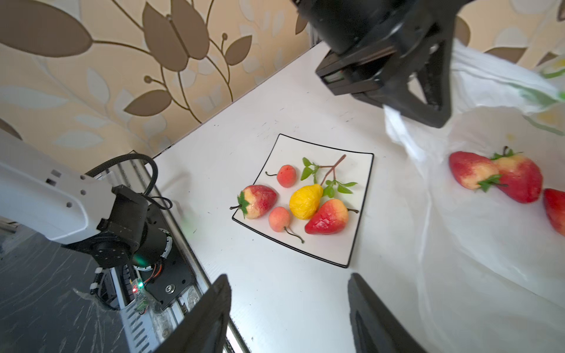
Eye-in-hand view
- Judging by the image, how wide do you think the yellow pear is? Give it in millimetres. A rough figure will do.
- Around 50 mm.
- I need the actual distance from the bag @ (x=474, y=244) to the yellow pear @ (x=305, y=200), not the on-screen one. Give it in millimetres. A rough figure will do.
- Around 262 mm.
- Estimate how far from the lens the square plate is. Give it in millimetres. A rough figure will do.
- Around 325 mm.
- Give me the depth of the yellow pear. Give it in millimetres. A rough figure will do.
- Around 328 mm.
